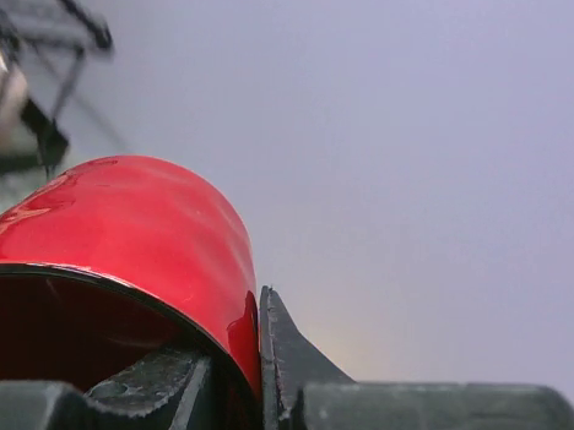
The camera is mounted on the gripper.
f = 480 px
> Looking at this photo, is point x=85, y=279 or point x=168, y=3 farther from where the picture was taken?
Point x=168, y=3 is further away.
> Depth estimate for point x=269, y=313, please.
About 4.6 in.
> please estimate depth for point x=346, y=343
About 27.1 in from the camera.
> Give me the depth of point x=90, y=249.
I'd estimate 3.7 in.
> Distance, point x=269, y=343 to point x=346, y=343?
Roughly 24.4 in.
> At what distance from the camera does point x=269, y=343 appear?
Roughly 3.8 in.
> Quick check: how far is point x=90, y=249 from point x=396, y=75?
That's roughly 22.2 in.
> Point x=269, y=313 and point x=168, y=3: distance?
They're about 28.2 in apart.
